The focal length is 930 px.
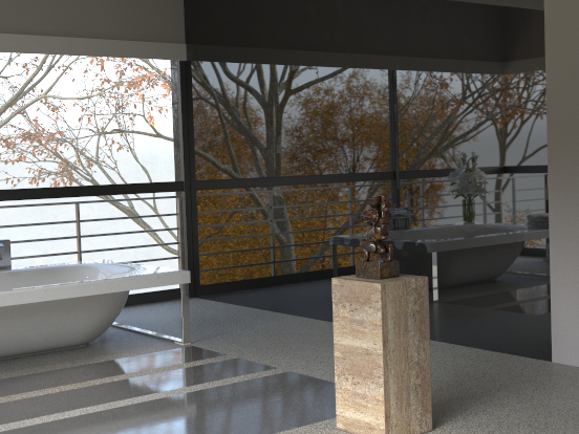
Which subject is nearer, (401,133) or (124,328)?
(401,133)

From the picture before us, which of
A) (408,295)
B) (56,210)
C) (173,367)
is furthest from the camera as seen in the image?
(56,210)

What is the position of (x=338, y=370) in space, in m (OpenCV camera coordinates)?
(0.22, 0.70, 4.22)

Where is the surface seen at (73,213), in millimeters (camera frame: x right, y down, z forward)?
(-2218, -39, 9614)

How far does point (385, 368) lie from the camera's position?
3989mm

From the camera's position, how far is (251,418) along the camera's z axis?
449cm

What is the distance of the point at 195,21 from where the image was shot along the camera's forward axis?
832 cm

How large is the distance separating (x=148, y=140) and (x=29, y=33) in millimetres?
2865

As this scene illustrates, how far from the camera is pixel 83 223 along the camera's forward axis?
9.67 meters

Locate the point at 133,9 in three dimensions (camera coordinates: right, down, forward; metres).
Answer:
(-1.37, -1.82, 8.17)

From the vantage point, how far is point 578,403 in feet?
14.9

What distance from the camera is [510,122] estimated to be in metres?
5.58

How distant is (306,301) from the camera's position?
7289 millimetres

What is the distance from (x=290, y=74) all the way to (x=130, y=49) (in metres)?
1.68

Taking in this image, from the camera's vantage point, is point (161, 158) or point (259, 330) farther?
point (161, 158)

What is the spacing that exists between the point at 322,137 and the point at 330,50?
65 cm

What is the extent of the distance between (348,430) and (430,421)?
1.21 ft

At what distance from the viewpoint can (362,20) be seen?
21.5 feet

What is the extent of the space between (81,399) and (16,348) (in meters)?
1.26

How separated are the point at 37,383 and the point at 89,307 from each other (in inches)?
34.6

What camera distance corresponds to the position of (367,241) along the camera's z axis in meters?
4.17

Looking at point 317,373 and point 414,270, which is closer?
point 317,373

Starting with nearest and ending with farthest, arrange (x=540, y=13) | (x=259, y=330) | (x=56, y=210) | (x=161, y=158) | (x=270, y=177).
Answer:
(x=540, y=13), (x=259, y=330), (x=270, y=177), (x=56, y=210), (x=161, y=158)
